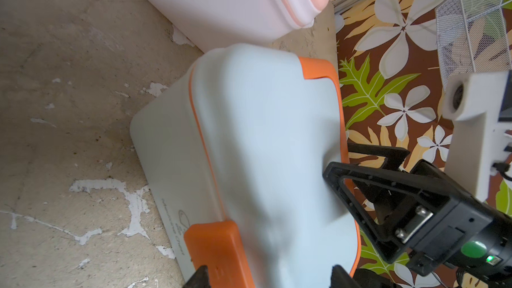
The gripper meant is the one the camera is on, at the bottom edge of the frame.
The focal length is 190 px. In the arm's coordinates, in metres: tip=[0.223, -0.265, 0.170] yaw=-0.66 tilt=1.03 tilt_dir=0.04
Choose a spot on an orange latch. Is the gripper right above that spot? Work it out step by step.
Orange latch: pixel (218, 259)
Spot straight below the gripper: (233, 264)
Error right in the picture ≈ -0.003 m
Error up in the picture ≈ 0.001 m
Picture right, in the arm's axes = (cos(yaw), sin(yaw)) = (cos(-0.66), sin(-0.66)) = (0.790, -0.613)
Picture up, in the arm's axes = (-sin(yaw), cos(yaw)) = (0.613, 0.790)
Move = error right × picture right + error up × picture up = -0.003 × (0.790, -0.613) + 0.001 × (0.613, 0.790) = (-0.002, 0.003) m
Target = tip + move = (0.223, -0.265) + (-0.002, 0.003) = (0.221, -0.262) m
Distance to move = √((-0.002)² + 0.003²) = 0.004 m
Lined up (within 0.02 m)? 0.004 < 0.02, so yes
